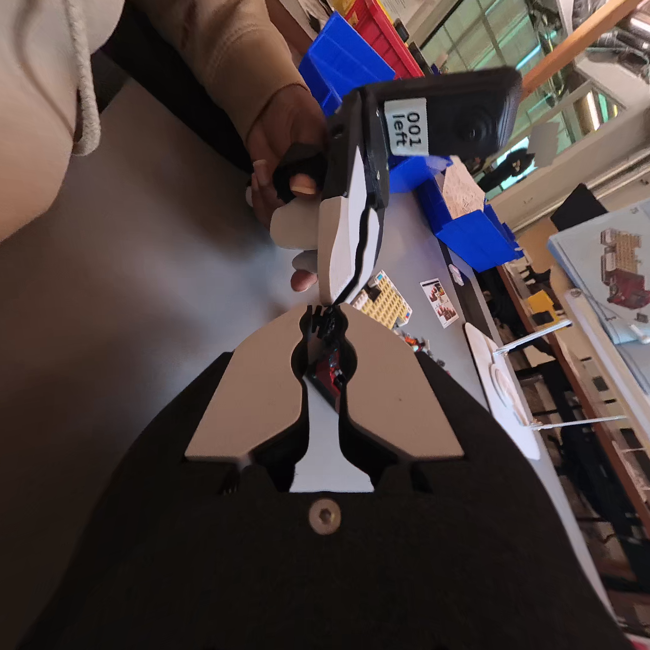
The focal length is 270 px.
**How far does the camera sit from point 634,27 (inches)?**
112.5 inches

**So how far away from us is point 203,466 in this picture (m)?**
0.062 meters

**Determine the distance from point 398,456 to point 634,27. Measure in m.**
5.300 meters

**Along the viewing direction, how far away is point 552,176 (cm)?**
415.3 centimeters

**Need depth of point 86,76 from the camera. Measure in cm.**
12.1 centimeters

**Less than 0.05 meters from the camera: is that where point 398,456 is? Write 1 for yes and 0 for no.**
0

